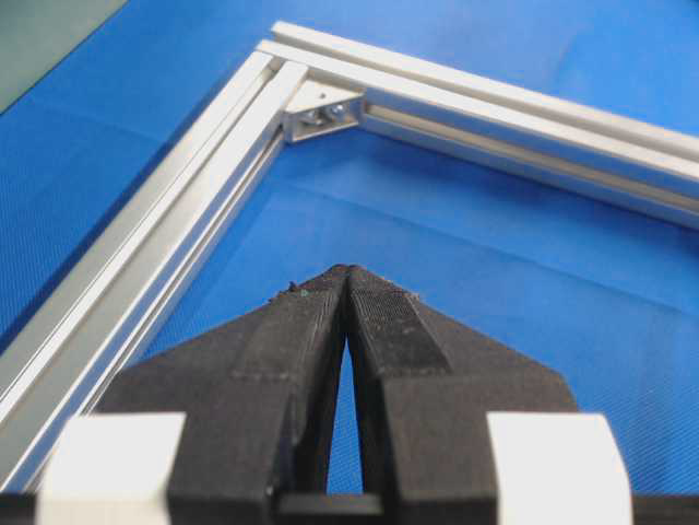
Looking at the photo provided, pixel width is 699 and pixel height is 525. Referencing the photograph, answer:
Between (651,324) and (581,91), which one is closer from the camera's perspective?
(651,324)

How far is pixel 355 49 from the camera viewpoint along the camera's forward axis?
0.349 metres

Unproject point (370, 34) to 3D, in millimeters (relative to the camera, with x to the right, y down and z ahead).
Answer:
(20, -133, 415)

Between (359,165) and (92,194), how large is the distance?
12.4cm

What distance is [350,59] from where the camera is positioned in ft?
1.145

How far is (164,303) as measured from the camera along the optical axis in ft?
0.860

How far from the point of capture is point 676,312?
28.5cm

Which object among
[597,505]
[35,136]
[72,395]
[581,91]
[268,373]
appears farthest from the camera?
[581,91]

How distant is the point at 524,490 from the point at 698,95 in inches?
15.40

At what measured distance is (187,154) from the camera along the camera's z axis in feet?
0.975

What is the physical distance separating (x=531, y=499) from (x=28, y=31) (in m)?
0.392

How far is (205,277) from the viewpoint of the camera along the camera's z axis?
0.285 meters

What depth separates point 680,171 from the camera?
11.66 inches

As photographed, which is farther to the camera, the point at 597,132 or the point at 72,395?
the point at 597,132

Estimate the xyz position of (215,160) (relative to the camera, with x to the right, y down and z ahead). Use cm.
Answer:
(-5.2, -4.2, 29.9)

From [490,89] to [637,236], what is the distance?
95 mm

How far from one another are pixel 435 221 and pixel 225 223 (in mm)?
93

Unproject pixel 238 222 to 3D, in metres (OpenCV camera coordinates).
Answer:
(-0.043, -0.016, 0.306)

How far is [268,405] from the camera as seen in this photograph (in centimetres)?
7.5

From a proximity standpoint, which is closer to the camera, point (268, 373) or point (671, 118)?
point (268, 373)

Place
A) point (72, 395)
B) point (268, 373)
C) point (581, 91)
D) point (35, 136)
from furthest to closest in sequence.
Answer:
point (581, 91) → point (35, 136) → point (72, 395) → point (268, 373)

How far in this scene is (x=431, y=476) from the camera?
66 millimetres

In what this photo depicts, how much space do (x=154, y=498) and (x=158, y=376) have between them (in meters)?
0.019
